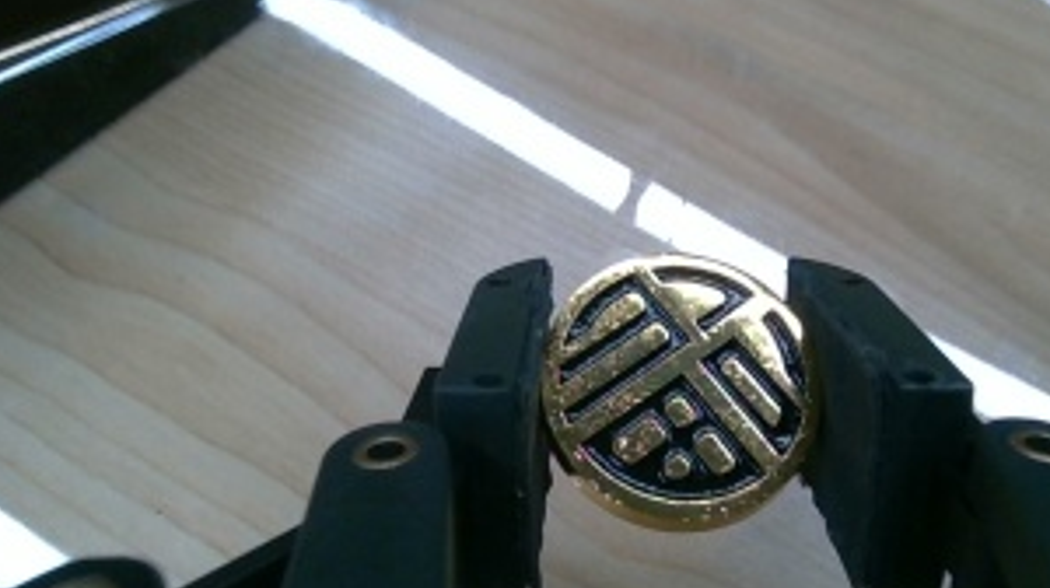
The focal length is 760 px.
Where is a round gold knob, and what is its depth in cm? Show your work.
Pixel: (680, 411)
Edge pixels: (679, 257), (679, 530)
Size in the image = 530 - 257 = 273 px
Real size ≈ 3.3 cm
Distance = focal length × real size / size in the image = 760 × 3.3 / 273 = 9.2 cm
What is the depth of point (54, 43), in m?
0.17
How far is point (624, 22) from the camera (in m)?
0.22
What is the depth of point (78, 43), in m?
0.17
